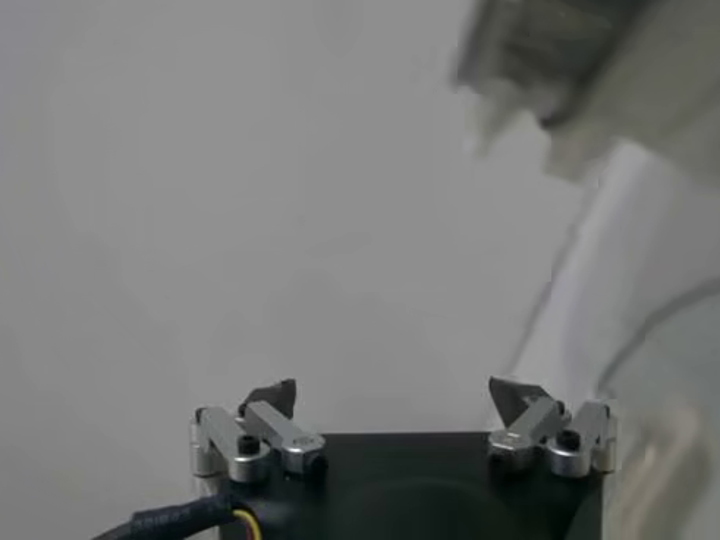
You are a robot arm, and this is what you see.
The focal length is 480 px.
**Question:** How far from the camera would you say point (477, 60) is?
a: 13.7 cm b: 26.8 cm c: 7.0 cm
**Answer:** b

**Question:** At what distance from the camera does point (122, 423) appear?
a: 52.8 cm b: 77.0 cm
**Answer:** b

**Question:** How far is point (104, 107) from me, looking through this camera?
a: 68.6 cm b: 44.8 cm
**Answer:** a

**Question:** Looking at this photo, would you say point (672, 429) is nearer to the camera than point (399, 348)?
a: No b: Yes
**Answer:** b

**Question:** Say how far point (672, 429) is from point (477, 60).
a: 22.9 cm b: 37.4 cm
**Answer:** a

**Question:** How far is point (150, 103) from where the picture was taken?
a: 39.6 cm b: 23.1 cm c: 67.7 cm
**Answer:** c

